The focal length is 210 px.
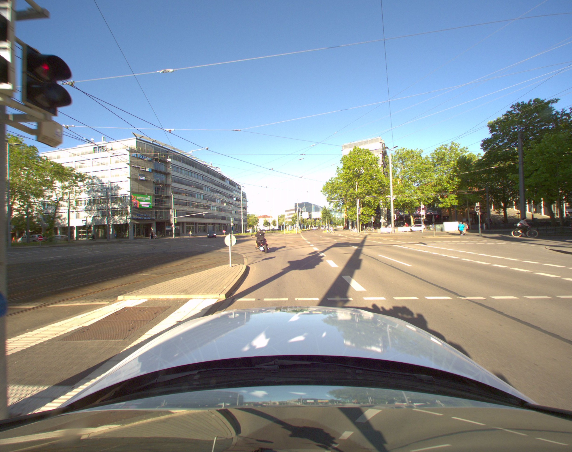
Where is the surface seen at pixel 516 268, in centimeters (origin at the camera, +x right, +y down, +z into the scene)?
(776, 146, 733)

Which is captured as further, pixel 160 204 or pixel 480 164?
pixel 160 204

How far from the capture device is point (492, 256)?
393 inches

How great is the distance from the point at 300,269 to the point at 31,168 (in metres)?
56.0

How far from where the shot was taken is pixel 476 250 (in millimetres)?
12048

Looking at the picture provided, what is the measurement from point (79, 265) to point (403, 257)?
15934 mm

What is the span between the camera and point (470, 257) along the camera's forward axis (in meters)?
9.67

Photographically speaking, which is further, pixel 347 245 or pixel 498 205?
pixel 498 205

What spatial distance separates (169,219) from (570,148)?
72.1 meters

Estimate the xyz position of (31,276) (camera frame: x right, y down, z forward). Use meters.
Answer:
(-9.90, 1.96, 8.18)

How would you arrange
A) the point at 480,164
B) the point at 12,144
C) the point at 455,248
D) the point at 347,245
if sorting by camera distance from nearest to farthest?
the point at 12,144 → the point at 455,248 → the point at 347,245 → the point at 480,164

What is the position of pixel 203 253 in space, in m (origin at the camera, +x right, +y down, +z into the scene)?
(-5.86, 1.89, 14.41)

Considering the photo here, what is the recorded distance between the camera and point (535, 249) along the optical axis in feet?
39.6

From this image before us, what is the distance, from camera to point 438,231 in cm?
3351

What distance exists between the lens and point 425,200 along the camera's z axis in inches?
1985

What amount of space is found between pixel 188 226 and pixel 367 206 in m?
53.7

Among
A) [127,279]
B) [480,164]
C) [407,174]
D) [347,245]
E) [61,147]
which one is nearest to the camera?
[61,147]

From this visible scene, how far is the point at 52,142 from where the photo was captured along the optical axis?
2.08m

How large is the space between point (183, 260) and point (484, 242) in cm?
2050

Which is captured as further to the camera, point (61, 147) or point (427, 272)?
point (427, 272)

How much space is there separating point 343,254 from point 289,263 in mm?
3889

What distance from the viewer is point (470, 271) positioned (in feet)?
23.0

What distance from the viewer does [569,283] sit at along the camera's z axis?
548 centimetres
